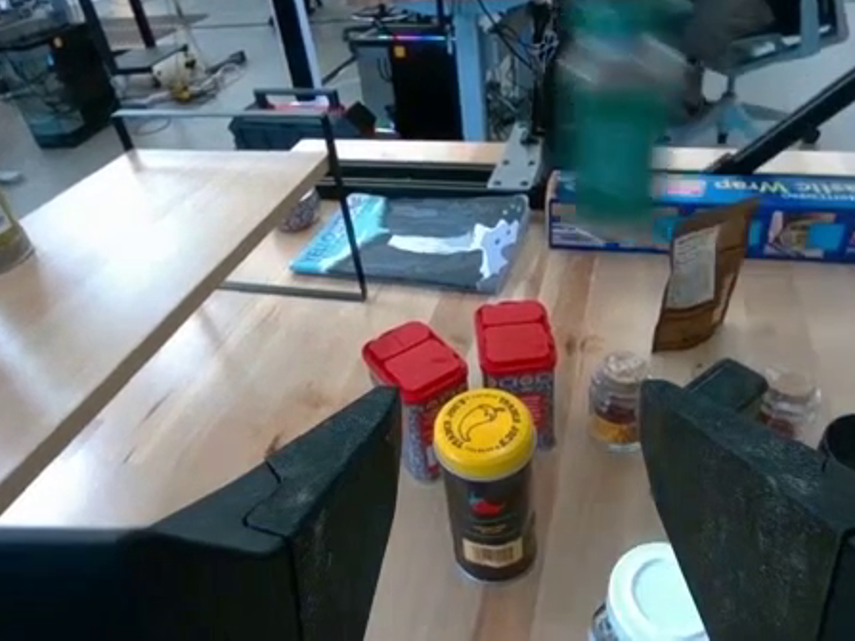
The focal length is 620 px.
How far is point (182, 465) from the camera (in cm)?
43.7
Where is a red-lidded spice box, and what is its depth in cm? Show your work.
Position in the image: (515, 341)
Edge pixels: (482, 380), (553, 372)
Size in pixels = √((553 - 482)² + (380 - 372)²) = 71 px
Real size ≈ 4.3 cm
Depth = focal length · real size / size in pixels = 620 · 4.3 / 71 = 37.5 cm
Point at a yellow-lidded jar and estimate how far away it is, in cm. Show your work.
Position in the image: (484, 423)
Edge pixels: (445, 485), (529, 484)
Size in pixels = √((529 - 445)² + (485 - 484)²) = 84 px
Real size ≈ 4.1 cm
Depth = focal length · real size / size in pixels = 620 · 4.1 / 84 = 30.3 cm
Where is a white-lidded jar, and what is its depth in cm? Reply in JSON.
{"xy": [647, 613], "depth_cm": 22.3}
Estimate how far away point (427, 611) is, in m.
0.339
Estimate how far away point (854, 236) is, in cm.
54.3
